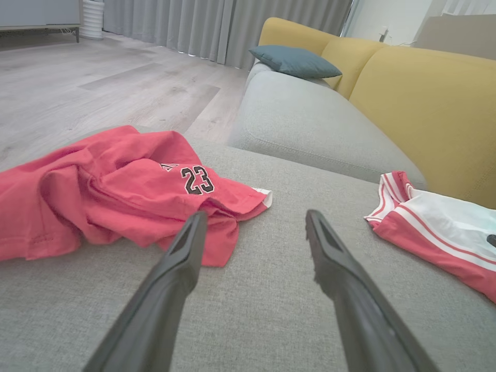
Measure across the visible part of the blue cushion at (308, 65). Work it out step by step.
Real size ≈ 65.1 cm
Edge pixels: (251, 48), (341, 75)
Size in pixels = sqrt((341 - 251)^2 + (75 - 48)^2) = 94 px
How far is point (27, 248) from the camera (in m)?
0.167
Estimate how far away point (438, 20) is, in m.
1.371
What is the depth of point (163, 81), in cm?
200.2
